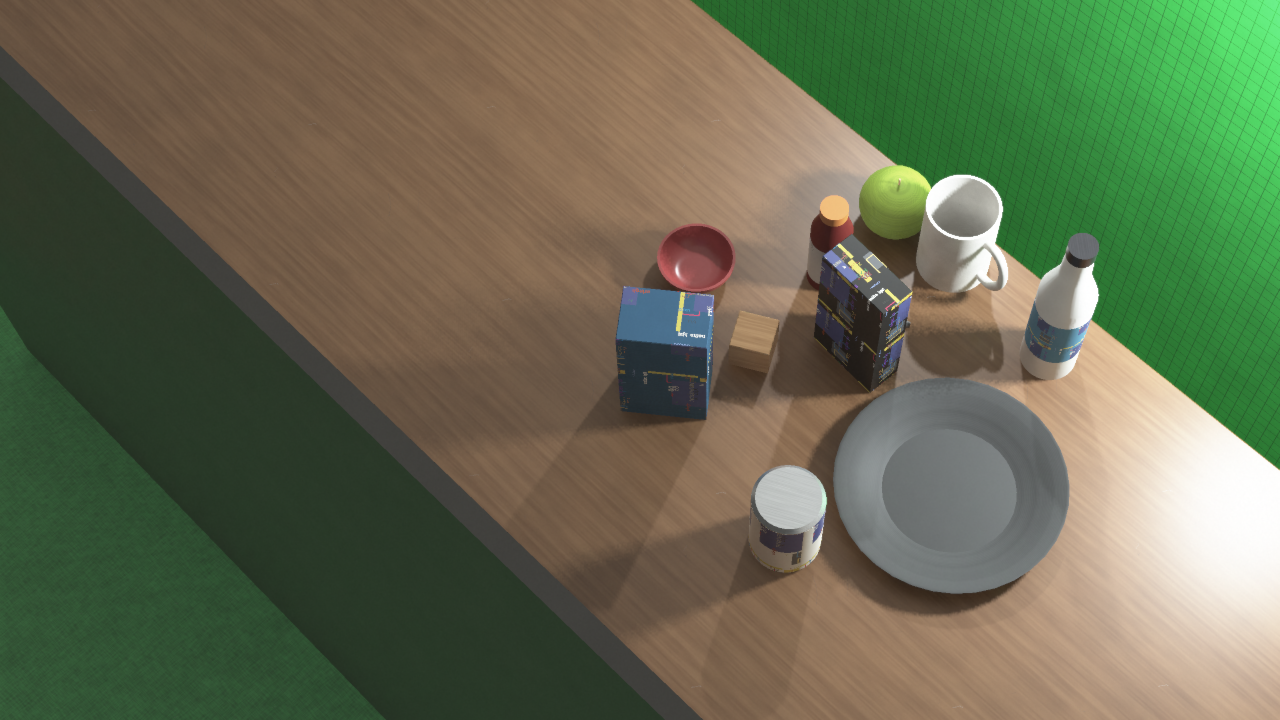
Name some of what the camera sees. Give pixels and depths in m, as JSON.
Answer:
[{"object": "box", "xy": [861, 312], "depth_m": 2.095}, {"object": "bottle", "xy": [1061, 312], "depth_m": 2.088}]

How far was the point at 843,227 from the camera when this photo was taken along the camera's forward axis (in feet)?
7.109

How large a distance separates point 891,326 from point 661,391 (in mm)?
246

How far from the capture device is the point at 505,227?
231.5 centimetres

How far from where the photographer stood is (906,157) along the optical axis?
299.2 cm

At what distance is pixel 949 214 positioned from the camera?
2.265m

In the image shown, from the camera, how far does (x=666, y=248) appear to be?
89.62 inches

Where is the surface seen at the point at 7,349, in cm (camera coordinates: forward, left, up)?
(316.7, 96.1, 1.6)

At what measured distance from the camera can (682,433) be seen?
86.44 inches

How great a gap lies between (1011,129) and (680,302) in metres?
0.824

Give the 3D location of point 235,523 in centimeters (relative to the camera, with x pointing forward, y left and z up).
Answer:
(268.0, 52.0, -21.0)

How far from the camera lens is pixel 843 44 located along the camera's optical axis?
2910 mm

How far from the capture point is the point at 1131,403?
7.214 ft

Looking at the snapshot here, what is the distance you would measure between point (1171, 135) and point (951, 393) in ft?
1.670

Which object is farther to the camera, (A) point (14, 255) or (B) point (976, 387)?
(A) point (14, 255)

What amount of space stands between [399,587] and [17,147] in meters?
0.560

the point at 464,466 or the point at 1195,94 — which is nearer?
the point at 464,466
